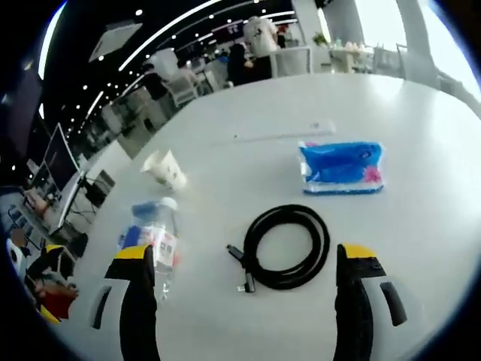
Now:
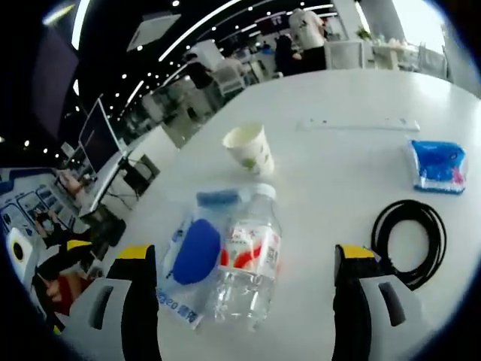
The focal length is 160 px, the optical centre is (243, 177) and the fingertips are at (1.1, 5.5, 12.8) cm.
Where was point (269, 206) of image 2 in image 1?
[170, 214]
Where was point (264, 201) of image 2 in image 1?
[166, 211]
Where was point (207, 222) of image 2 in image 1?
[138, 227]
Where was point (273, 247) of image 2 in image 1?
[164, 242]
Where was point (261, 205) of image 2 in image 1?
[163, 213]
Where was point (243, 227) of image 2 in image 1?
[148, 229]
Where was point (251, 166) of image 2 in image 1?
[164, 183]
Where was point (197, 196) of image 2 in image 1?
[132, 209]
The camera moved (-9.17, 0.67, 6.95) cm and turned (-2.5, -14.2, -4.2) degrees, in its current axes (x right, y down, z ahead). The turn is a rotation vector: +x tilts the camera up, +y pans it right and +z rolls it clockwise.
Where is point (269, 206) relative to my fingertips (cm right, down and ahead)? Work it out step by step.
Match in image 1: (170, 214)
Lens distortion: too large to triangulate
Depth ≈ 18.8 cm
Right of the camera = (x - centre x) · depth / focal length = (269 - 243) · 18.8 / 160 = 3.1 cm
Down from the camera = (y - centre y) · depth / focal length = (206 - 177) · 18.8 / 160 = 3.4 cm
From the fingertips = (right, down, depth) - fingertips = (3.1, 3.4, 18.8) - (1.1, 5.5, 12.8) = (2.0, -2.1, 6.0) cm
If I closed now, would that point be between the fingertips? no
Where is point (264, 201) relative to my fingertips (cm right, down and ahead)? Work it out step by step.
Match in image 1: (166, 211)
Lens distortion: too large to triangulate
Depth ≈ 19.1 cm
Right of the camera ≈ 2.6 cm
Down from the camera ≈ 3.0 cm
From the fingertips = (right, down, depth) - fingertips = (2.6, 3.0, 19.1) - (1.1, 5.5, 12.8) = (1.5, -2.5, 6.3) cm
If I closed now, would that point be between the fingertips? no
